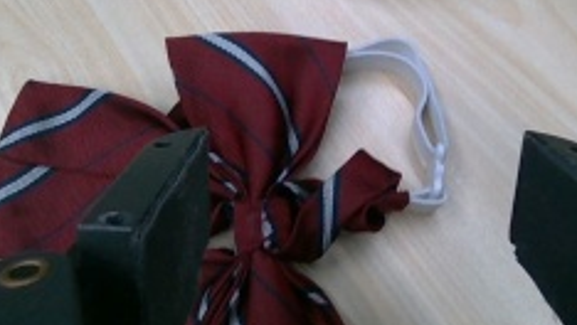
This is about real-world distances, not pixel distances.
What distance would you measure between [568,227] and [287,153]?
10.2cm

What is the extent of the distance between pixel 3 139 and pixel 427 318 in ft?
0.490

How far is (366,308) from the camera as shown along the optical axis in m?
0.165

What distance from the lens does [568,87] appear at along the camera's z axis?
188 mm

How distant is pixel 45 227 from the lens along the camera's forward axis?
0.176 metres

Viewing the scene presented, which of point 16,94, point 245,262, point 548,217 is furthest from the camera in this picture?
point 16,94

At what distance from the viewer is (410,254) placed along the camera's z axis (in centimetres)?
17.0

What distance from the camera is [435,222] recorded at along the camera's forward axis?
0.568 feet

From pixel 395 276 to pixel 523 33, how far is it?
10.6cm

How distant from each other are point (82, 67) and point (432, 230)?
5.50 inches

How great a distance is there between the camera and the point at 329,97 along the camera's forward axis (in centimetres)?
17.7

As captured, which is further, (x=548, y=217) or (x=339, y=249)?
(x=339, y=249)

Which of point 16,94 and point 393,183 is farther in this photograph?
point 16,94

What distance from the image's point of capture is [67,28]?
0.210 metres

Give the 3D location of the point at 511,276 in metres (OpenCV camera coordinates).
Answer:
(0.069, 0.035, 0.166)

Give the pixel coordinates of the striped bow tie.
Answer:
(220, 163)

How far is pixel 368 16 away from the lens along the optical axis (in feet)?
0.667

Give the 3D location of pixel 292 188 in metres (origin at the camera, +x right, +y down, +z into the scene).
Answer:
(0.001, 0.007, 0.160)
